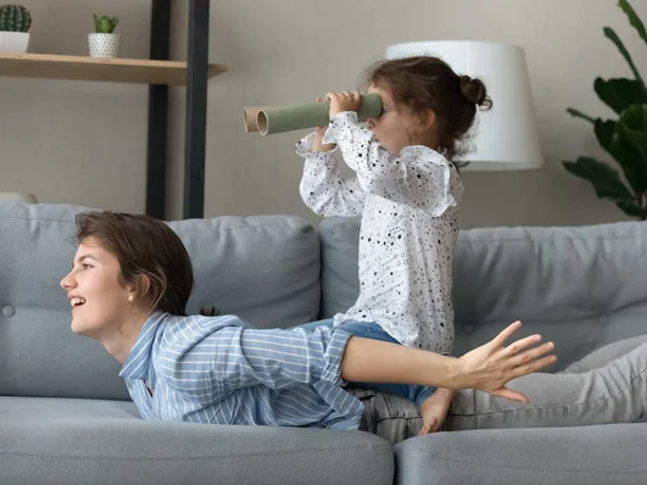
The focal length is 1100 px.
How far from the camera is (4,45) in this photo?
9.35 ft

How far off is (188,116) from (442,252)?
100 cm

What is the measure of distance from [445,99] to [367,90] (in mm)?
149

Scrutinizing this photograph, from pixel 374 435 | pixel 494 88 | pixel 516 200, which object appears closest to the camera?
pixel 374 435

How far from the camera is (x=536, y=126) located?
3.29 meters

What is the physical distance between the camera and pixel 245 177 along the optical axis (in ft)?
10.9

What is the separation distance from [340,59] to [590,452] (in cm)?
198

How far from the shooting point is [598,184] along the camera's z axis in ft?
10.9

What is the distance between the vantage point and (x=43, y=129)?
3155 millimetres

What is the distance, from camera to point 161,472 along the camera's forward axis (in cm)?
155

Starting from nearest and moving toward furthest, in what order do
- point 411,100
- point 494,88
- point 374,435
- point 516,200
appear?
1. point 374,435
2. point 411,100
3. point 494,88
4. point 516,200

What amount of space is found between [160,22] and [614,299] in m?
1.58

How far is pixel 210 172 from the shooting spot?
10.9ft

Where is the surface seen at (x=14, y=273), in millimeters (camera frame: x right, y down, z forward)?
(-591, 59, 2103)

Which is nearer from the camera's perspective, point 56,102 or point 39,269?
point 39,269

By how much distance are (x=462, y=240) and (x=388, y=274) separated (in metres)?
0.38

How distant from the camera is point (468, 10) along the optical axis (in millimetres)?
3516

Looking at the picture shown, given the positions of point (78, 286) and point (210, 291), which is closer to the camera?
point (78, 286)

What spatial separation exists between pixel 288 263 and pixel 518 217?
1.55 m

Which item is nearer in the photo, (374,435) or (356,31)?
(374,435)

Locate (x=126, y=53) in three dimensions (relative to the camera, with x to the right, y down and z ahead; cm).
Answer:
(-57, -55, 319)

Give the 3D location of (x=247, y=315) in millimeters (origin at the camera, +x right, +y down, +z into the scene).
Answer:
(-150, 144, 2179)

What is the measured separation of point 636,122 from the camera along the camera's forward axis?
10.2ft
